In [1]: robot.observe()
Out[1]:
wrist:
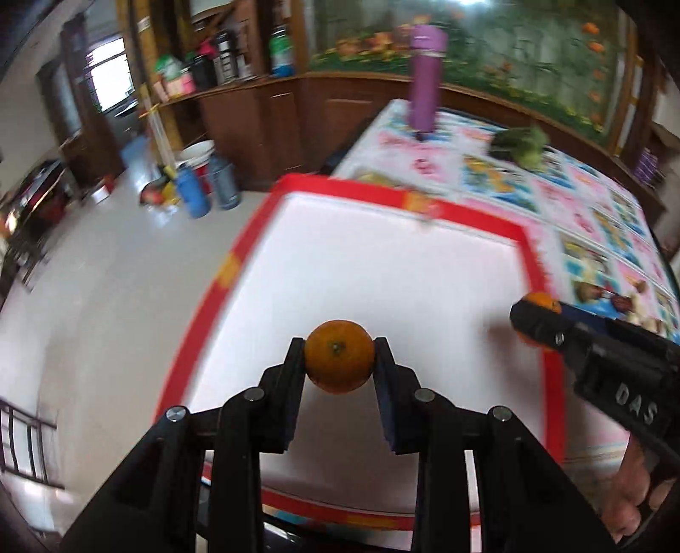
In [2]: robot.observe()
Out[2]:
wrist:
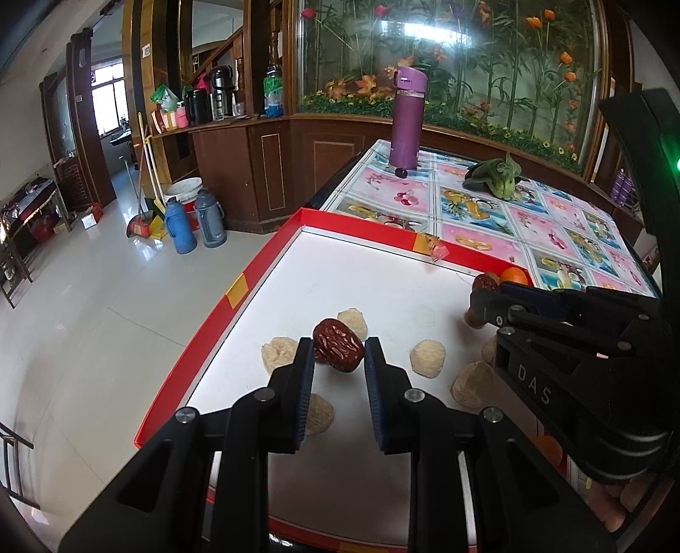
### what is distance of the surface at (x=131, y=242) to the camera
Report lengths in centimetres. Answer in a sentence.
The range from the camera to the surface at (x=131, y=242) is 159.6 cm.

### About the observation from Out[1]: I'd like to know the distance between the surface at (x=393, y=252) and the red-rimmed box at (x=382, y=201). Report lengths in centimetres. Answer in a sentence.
The distance from the surface at (x=393, y=252) to the red-rimmed box at (x=382, y=201) is 6.0 cm.

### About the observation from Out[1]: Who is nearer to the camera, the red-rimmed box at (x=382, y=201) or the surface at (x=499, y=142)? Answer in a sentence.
Of the red-rimmed box at (x=382, y=201) and the surface at (x=499, y=142), the shallower in depth is the red-rimmed box at (x=382, y=201).

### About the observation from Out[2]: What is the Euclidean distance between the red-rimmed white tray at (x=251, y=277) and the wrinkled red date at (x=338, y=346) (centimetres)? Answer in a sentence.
The segment joining the red-rimmed white tray at (x=251, y=277) and the wrinkled red date at (x=338, y=346) has a length of 11.7 cm.

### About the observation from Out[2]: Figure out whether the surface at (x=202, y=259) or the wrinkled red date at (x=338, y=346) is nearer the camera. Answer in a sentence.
Measured from the camera, the closer of the wrinkled red date at (x=338, y=346) and the surface at (x=202, y=259) is the wrinkled red date at (x=338, y=346).

